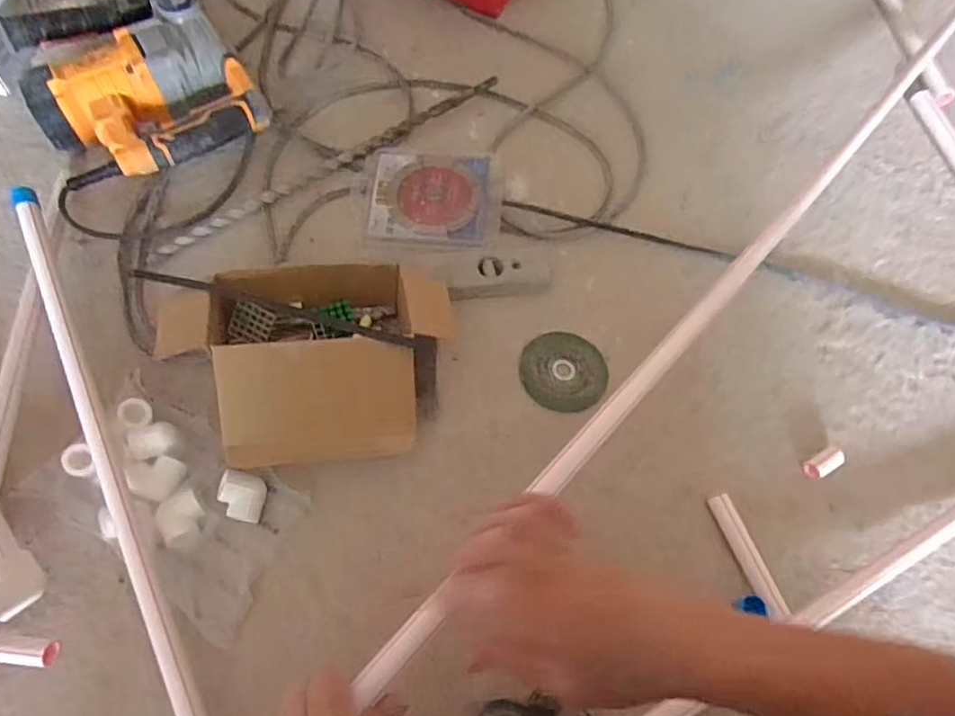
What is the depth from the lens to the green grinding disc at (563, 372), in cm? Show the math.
Opposite edges: (518, 372), (609, 372)
True span parallel to the image plane ≈ 9.8 cm
Apparent span = 609 - 518 = 91 px
Focal length ≈ 620 px
Depth = focal length × true span / apparent span = 620 × 9.8 / 91 = 66.8 cm
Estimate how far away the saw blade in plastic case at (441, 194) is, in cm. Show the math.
Opposite edges: (368, 199), (501, 199)
True span parallel to the image plane ≈ 15.8 cm
Apparent span = 501 - 368 = 133 px
Depth = focal length × true span / apparent span = 620 × 15.8 / 133 = 73.7 cm
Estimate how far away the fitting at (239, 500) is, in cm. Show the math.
Opposite edges: (217, 490), (265, 503)
True span parallel to the image plane ≈ 4.6 cm
Apparent span = √((265 - 217)² + (503 - 490)²) = 50 px
Depth = focal length × true span / apparent span = 620 × 4.6 / 50 = 57.0 cm
